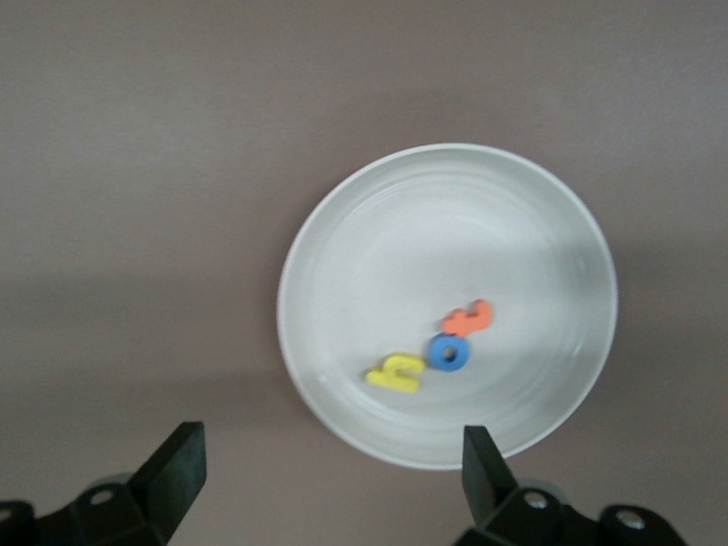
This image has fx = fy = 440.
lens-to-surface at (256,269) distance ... 281 mm
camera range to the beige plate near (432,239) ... 271 mm
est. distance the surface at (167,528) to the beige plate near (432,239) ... 200 mm
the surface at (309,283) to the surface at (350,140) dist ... 90 mm
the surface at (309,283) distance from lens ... 269 mm
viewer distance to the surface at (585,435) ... 296 mm
